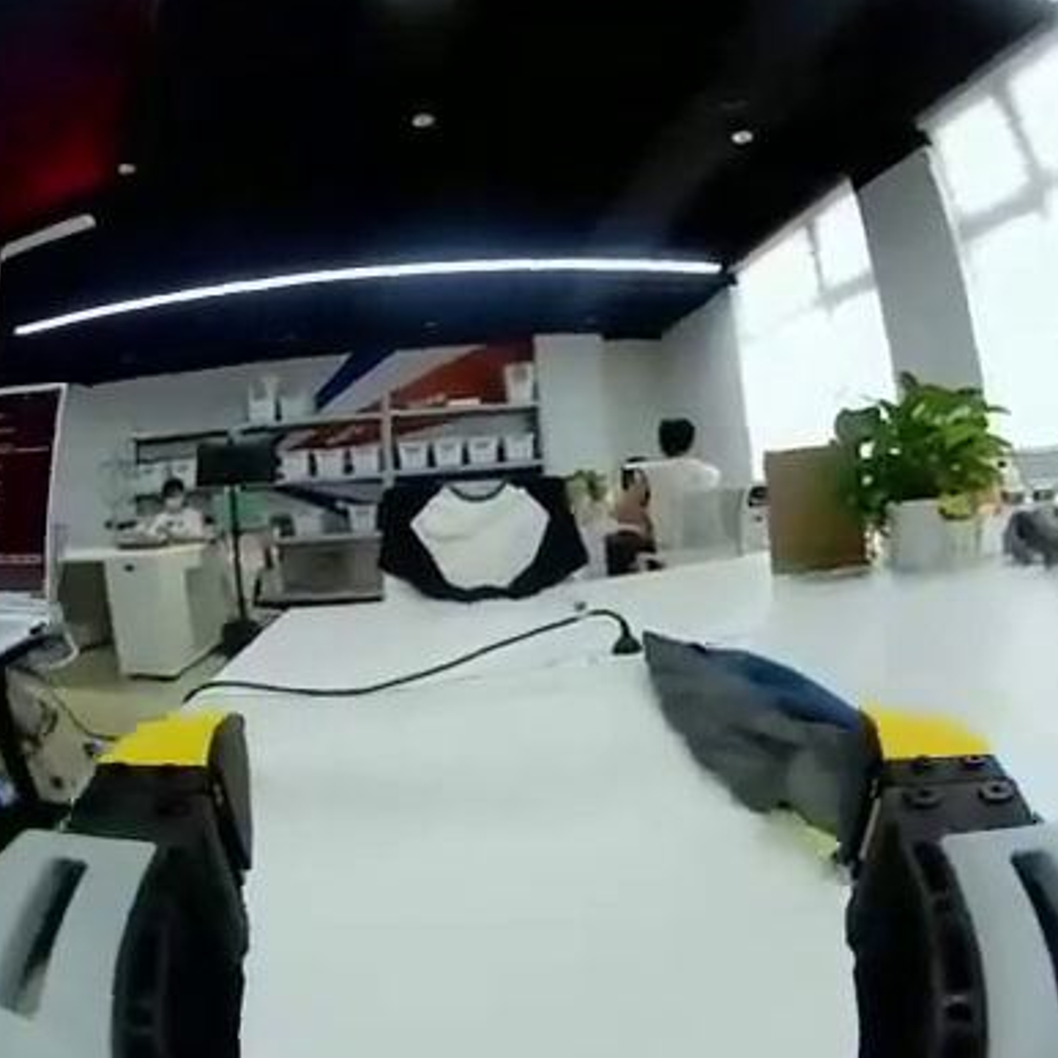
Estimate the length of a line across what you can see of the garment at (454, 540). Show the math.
True size ≈ 45.7 cm
Endpoints: (380, 544), (576, 535)
Size in pixels = √((576 − 380)² + (544 − 535)²) = 196 px
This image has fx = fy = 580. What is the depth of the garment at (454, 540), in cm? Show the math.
Distance = focal length × true size ÷ size in pixels = 580 × 45.7 ÷ 196 = 135.2 cm
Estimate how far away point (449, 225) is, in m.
3.313
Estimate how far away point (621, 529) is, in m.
3.390
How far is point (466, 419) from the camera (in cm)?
538.5
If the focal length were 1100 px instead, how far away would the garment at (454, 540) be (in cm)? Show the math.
Distance = focal length × true size ÷ size in pixels = 1100 × 45.7 ÷ 196 = 256.5 cm
